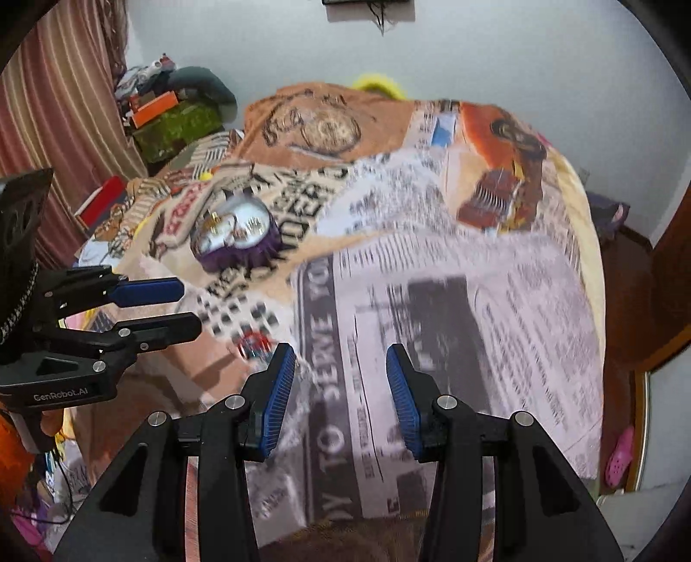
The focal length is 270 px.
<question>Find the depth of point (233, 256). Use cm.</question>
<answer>Approx. 27.0 cm.</answer>
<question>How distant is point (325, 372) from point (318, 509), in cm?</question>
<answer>Approx. 8.7 cm.</answer>
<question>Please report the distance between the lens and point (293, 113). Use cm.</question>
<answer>Approx. 49.9 cm.</answer>
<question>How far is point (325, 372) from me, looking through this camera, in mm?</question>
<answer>Approx. 165 mm.</answer>
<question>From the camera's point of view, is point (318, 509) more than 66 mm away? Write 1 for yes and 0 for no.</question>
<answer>1</answer>
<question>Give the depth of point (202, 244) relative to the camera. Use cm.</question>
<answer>Approx. 27.8 cm.</answer>
